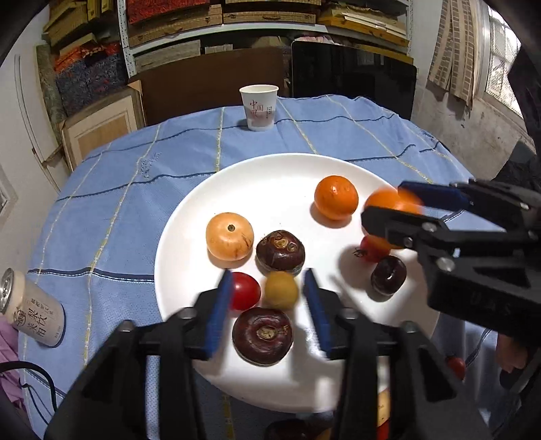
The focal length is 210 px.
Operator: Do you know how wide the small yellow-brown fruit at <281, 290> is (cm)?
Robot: roughly 2.3 cm
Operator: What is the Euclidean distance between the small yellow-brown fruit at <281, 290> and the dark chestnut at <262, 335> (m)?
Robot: The distance is about 0.033 m.
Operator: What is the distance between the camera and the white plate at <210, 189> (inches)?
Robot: Roughly 8.3 in from the viewpoint.
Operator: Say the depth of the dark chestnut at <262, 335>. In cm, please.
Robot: About 12.1 cm from the camera.
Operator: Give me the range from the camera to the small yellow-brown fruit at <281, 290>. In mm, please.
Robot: Roughly 130 mm.
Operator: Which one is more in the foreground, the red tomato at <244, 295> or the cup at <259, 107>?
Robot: That would be the red tomato.
